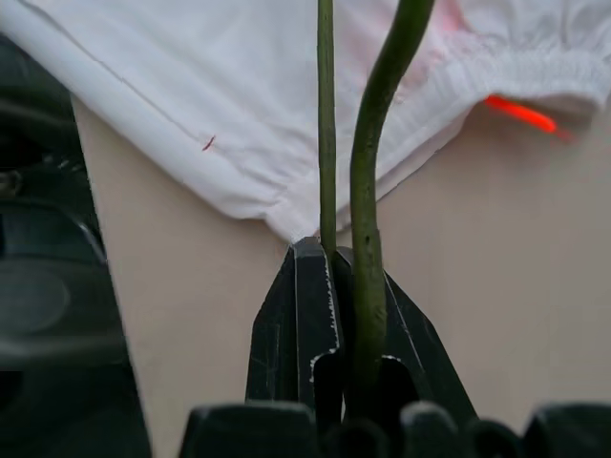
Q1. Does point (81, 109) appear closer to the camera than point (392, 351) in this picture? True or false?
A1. False

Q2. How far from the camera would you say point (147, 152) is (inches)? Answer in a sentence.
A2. It's 7.8 inches away.

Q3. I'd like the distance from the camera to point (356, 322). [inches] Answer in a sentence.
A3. It's roughly 2.6 inches from the lens.

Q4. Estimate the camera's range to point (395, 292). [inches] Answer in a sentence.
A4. It's roughly 2.7 inches from the lens.

